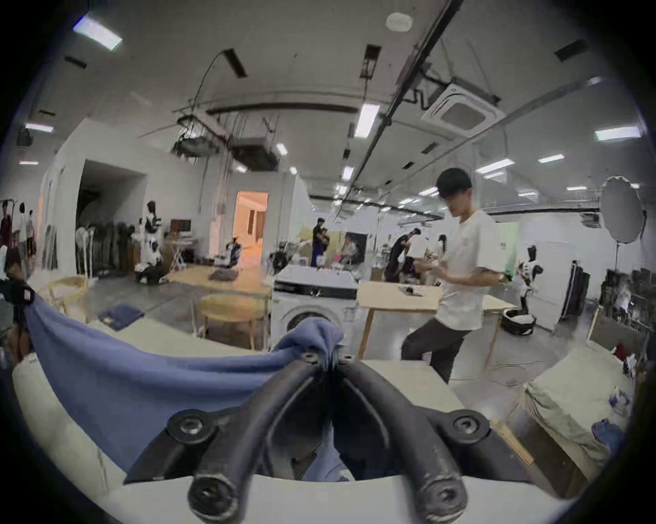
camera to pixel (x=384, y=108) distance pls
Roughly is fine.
303 cm.
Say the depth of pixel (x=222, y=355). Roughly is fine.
78 cm.
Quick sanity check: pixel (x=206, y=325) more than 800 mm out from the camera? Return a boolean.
True
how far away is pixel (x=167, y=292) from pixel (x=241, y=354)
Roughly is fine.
299 cm.
